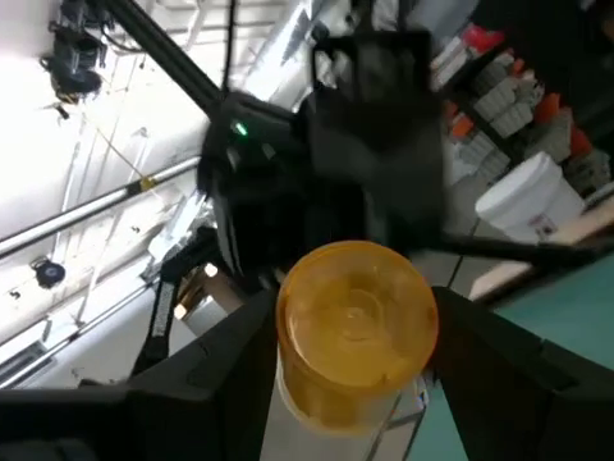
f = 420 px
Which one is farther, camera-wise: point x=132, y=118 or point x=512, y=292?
point x=132, y=118
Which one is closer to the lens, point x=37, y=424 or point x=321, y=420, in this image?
point x=37, y=424
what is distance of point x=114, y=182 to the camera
approximately 3715 millimetres
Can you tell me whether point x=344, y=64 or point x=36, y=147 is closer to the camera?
point x=344, y=64
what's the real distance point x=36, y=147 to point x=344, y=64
approximately 3250 millimetres
